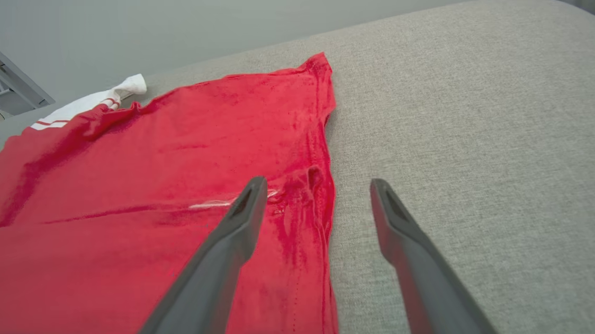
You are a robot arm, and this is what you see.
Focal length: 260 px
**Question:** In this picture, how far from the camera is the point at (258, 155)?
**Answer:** Around 20.5 cm.

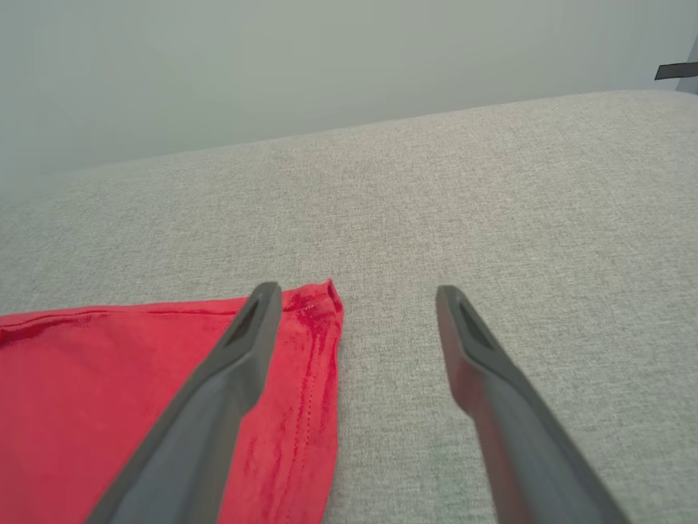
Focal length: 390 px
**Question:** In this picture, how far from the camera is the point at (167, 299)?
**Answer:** Around 22.5 cm.

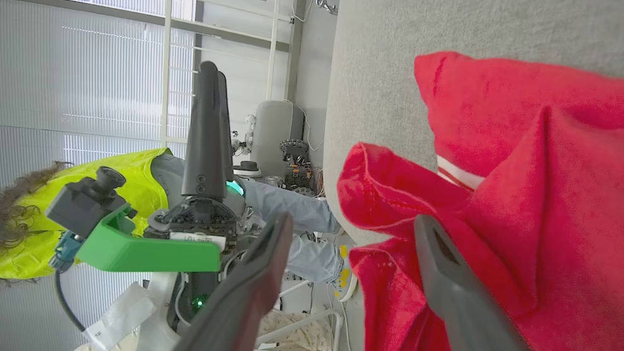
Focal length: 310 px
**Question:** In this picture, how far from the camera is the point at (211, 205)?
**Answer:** Around 22.5 cm.

